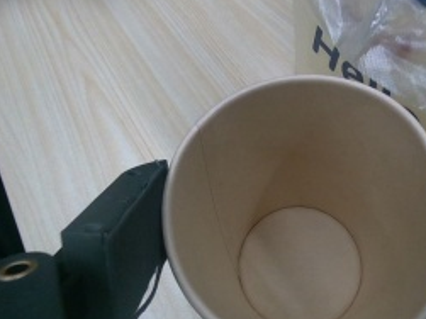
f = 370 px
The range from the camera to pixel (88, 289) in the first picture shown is 6.9 cm.
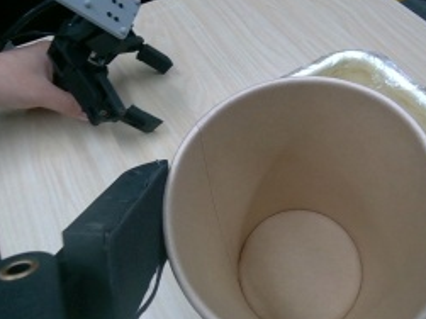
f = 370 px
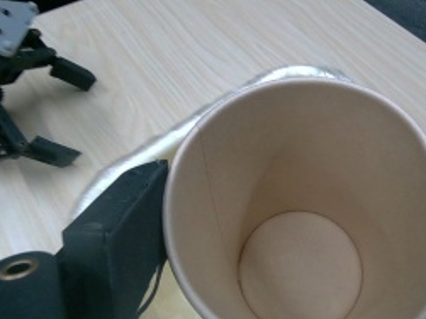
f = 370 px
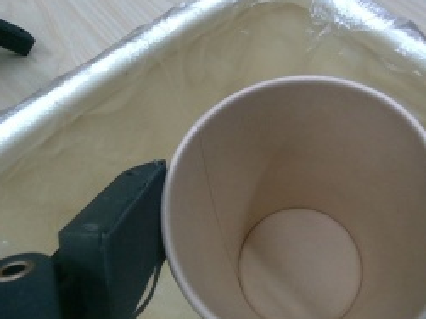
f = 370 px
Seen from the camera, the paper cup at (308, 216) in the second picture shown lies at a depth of 16.0 cm.
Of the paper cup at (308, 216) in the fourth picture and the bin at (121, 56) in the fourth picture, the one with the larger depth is the paper cup.
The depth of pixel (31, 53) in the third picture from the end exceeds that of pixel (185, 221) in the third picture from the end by 30.4 cm.
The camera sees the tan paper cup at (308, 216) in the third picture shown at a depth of 15.8 cm.
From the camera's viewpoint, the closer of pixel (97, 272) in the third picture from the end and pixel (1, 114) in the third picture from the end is pixel (97, 272) in the third picture from the end.
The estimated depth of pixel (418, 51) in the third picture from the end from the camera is 46.7 cm.
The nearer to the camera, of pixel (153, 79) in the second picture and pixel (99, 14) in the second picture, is pixel (99, 14) in the second picture.
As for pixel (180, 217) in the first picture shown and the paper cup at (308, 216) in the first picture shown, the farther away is the paper cup at (308, 216) in the first picture shown.
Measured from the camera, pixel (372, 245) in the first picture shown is 12.4 cm away.
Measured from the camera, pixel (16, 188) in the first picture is 22.6 cm away.
